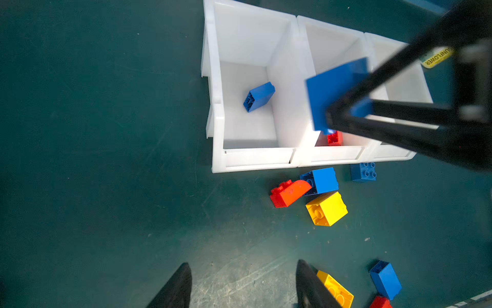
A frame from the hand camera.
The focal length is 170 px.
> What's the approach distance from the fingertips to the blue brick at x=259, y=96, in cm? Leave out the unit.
18.6
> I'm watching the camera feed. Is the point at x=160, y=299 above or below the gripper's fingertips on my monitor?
below
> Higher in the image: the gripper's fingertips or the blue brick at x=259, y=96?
the blue brick at x=259, y=96
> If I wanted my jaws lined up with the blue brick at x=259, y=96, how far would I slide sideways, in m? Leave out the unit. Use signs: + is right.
0.024
